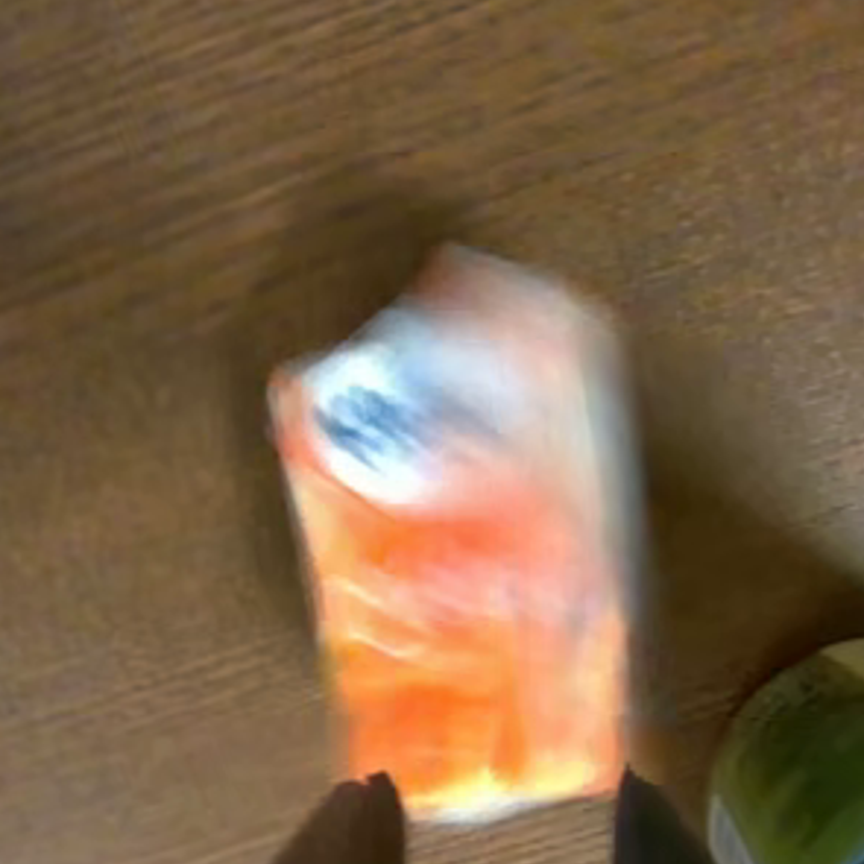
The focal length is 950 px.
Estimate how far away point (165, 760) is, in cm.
18.6
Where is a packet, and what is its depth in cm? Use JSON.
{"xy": [452, 437], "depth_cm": 14.4}
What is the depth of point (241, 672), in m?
0.183
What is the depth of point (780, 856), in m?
0.141
